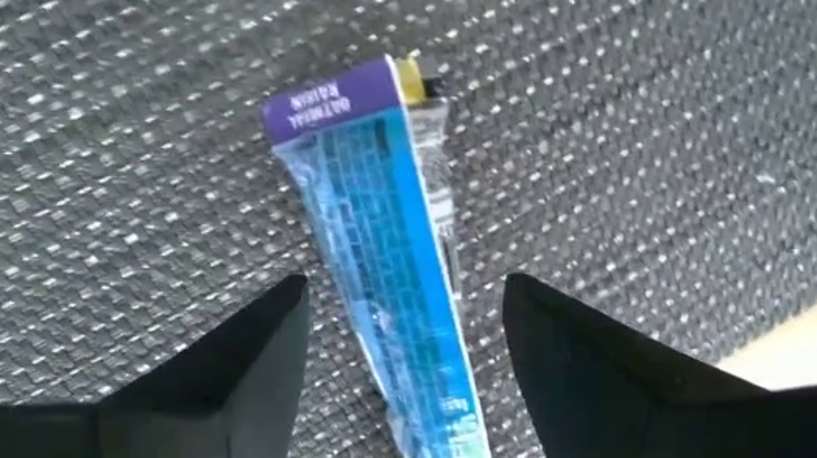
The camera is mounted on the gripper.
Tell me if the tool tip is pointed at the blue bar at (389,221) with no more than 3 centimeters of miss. Yes
